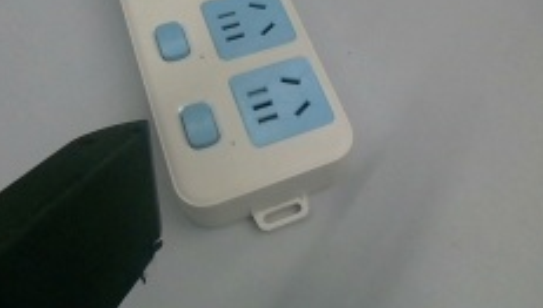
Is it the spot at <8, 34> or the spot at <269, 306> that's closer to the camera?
the spot at <269, 306>
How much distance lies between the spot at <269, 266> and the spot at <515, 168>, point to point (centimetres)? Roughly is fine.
12 centimeters
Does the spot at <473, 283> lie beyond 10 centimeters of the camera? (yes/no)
yes
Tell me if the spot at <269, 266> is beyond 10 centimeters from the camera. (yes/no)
yes
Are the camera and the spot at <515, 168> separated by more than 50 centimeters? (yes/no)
no
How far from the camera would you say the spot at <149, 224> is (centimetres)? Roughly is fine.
9 centimeters
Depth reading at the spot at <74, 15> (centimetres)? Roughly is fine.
26 centimeters
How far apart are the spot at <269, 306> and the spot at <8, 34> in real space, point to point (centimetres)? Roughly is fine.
18 centimeters
